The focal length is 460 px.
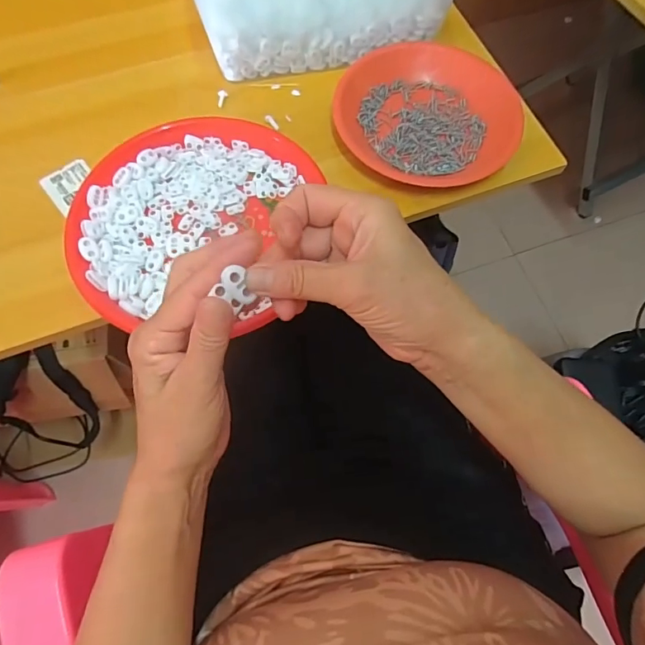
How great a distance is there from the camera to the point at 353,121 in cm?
48.8

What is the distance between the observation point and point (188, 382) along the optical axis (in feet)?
0.81

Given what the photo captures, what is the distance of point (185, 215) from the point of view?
45.2cm

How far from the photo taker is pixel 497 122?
0.48 meters

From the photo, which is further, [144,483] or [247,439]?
[247,439]

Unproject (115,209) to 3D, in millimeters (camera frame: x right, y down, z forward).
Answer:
(-197, -108, 441)

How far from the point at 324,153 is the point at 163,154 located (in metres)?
0.17

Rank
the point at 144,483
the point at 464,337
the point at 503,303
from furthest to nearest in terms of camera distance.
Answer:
the point at 503,303, the point at 144,483, the point at 464,337

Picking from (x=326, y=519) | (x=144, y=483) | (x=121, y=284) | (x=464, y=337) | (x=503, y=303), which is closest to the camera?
(x=464, y=337)

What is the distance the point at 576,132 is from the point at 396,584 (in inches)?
42.86

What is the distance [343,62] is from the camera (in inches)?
20.51

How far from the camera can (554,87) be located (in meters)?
1.09

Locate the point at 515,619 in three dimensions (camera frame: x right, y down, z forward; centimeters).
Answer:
(12.0, 18.4, 28.1)

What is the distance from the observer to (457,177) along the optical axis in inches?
18.15

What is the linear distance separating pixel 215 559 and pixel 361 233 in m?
0.37

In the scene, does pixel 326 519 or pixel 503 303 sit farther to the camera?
pixel 503 303

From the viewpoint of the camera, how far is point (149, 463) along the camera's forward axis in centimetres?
26.1

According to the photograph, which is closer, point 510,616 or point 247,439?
point 510,616

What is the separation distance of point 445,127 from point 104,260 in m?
0.37

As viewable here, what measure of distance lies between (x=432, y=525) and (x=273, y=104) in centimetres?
47.6

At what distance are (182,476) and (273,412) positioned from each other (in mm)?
238

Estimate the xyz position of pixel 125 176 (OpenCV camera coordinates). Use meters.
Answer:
(-0.193, -0.143, 0.454)

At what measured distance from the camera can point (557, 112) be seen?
1095 mm
